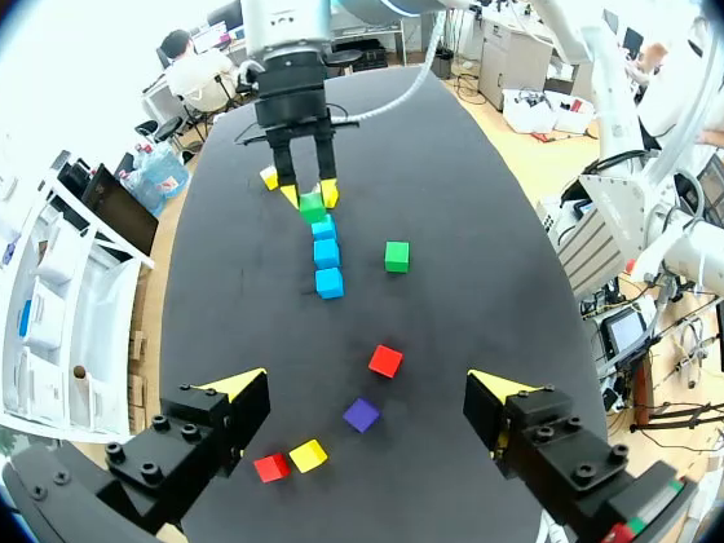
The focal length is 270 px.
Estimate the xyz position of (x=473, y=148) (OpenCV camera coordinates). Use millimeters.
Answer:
(220, -245, 467)

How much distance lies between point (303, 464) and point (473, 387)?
10.32 inches

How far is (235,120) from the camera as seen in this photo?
0.657 meters

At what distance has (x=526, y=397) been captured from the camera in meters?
0.068

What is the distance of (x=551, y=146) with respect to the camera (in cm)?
147.0

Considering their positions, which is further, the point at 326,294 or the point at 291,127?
the point at 326,294

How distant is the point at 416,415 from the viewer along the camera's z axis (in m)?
0.289

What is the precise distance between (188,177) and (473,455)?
2401 millimetres

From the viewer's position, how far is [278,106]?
20.5 cm

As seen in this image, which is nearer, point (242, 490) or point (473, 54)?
point (242, 490)

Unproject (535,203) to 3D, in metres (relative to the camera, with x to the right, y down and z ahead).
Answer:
(0.979, -0.387, 1.278)

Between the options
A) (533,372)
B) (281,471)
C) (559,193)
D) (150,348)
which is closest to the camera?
(281,471)

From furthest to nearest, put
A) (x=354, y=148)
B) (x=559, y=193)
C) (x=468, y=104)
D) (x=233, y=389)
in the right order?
(x=468, y=104)
(x=559, y=193)
(x=354, y=148)
(x=233, y=389)

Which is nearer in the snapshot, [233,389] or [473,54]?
[233,389]

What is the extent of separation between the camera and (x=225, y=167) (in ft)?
1.810

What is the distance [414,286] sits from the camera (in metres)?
0.363

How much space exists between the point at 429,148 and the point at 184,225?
53.1 cm

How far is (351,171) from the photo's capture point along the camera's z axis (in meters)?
0.475

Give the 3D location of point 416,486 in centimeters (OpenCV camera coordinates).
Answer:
(6.5, 25.8, 24.7)

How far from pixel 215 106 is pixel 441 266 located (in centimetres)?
219.8

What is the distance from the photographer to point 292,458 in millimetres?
257

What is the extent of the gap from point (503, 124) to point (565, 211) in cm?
117.3

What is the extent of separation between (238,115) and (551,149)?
1941mm
